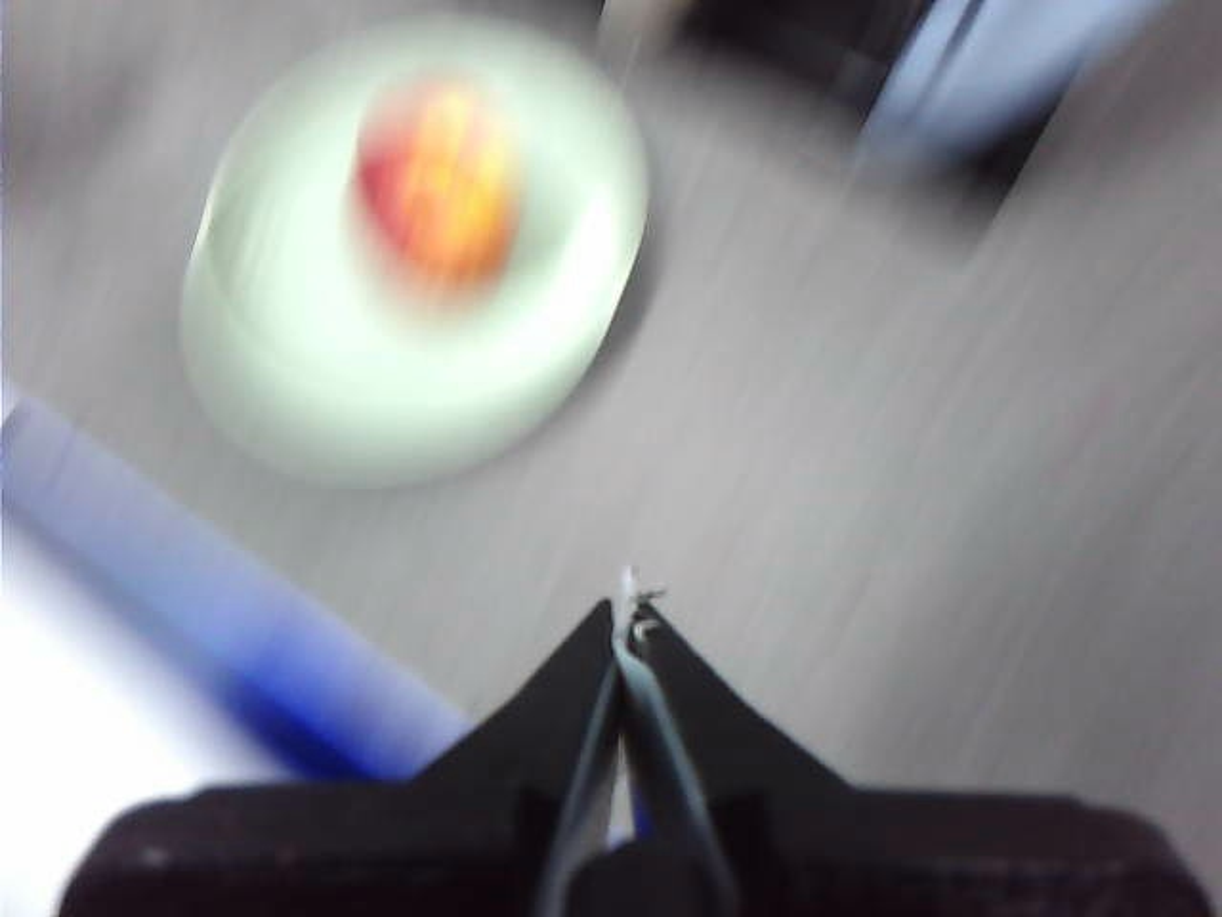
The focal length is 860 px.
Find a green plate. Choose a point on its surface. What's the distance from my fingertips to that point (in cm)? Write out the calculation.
Where the fingertips would meet: pixel (625, 621), depth ≈ 13.4 cm
Green plate: pixel (350, 383), depth ≈ 38.9 cm
Ahead = object depth - fingertip depth = 38.9 - 13.4 = 25.5 cm
Right of the fingertips ≈ -12.4 cm
Down from the fingertips ≈ -5.9 cm
Distance = sqrt(ahead^2 + right^2 + down^2) = sqrt(25.5^2 + (-12.4)^2 + (-5.9)^2) = 29.0 cm
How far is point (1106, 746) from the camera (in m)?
0.335
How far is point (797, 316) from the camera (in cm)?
41.0
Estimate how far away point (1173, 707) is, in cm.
34.0
